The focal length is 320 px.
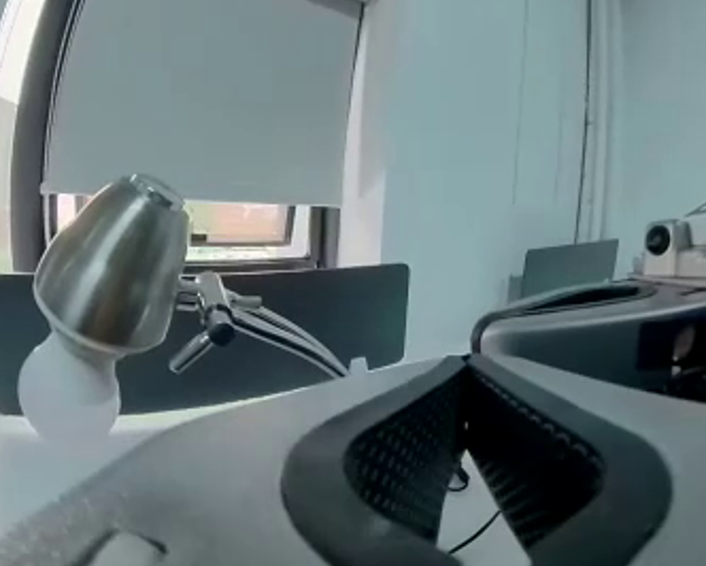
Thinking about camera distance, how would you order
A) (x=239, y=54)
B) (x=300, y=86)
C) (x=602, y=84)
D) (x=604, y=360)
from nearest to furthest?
(x=604, y=360)
(x=239, y=54)
(x=300, y=86)
(x=602, y=84)

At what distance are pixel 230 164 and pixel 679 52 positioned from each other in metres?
1.955

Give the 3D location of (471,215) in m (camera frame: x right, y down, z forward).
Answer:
(0.337, -0.190, 0.881)

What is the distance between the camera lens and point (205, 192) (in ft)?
2.509

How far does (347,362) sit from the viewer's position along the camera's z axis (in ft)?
2.332

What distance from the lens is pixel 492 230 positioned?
0.943 m

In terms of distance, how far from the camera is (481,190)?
87.8cm

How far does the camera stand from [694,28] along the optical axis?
60.8cm

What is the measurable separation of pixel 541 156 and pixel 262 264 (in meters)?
1.014

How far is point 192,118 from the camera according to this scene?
698 mm

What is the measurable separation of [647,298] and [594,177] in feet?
4.803

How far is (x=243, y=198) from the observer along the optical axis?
0.807 metres

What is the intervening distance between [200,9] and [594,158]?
1.555 m

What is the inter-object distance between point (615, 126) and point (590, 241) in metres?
0.646

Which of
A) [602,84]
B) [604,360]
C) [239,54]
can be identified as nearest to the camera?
[604,360]

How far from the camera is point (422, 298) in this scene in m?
0.860

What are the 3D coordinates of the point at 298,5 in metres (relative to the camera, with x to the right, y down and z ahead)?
(-0.203, -0.701, 0.686)

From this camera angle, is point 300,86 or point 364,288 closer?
point 364,288

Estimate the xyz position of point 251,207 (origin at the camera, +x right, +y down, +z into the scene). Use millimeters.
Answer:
(-363, -252, 1165)

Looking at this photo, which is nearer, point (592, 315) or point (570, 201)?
point (592, 315)

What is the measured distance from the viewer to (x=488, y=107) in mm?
809

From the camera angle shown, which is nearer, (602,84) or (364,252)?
(364,252)

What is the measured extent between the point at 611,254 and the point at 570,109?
732 millimetres
